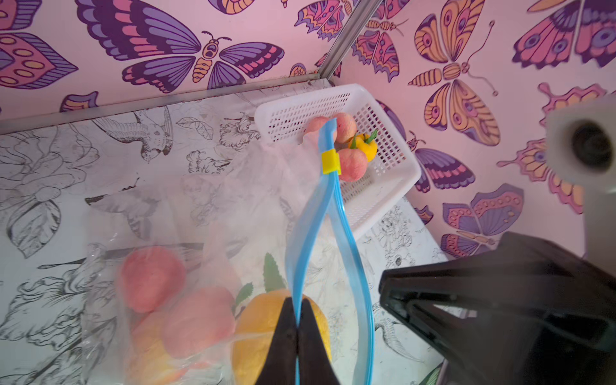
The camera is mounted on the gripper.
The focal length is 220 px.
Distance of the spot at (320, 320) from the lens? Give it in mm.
Approx. 172 millimeters
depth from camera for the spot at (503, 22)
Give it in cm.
Approx. 40.5 centimeters
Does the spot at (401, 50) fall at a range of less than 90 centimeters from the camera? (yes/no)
Yes
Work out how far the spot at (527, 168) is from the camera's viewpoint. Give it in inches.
Approx. 17.9 inches
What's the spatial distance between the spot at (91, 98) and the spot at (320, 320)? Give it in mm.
Approx. 458 millimeters
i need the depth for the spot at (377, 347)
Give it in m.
Approx. 0.406 meters
